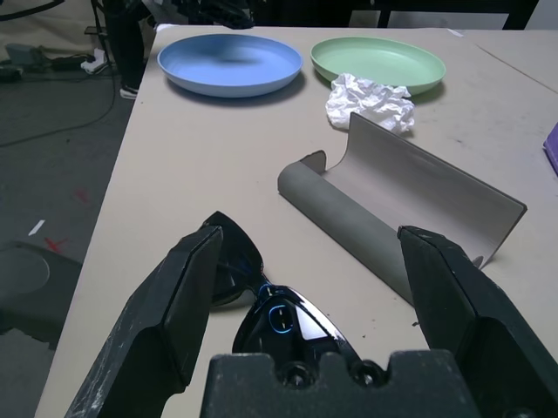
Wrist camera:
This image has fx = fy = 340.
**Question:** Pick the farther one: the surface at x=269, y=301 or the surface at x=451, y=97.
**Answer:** surface at x=451, y=97

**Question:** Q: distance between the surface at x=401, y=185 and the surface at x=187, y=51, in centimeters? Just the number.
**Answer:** 37.1

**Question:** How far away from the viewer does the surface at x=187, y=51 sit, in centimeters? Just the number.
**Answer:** 48.9

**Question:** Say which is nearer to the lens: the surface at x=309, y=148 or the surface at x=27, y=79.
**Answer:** surface at x=309, y=148

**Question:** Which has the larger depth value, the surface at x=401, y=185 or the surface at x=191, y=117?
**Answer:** surface at x=191, y=117

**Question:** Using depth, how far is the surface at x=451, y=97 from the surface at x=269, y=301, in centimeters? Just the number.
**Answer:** 41.7

